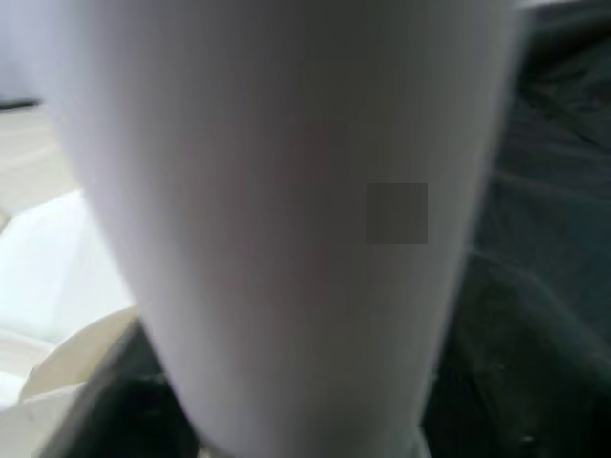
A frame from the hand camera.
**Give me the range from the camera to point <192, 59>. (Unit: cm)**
I'd say 4.7 cm.

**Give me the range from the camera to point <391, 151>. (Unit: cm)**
I'd say 5.2 cm.

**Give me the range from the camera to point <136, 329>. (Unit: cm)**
I'd say 6.6 cm.

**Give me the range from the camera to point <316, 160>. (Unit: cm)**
I'd say 4.9 cm.

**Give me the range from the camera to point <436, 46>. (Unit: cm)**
I'd say 5.3 cm.

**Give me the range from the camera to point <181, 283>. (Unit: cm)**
I'd say 6.2 cm.

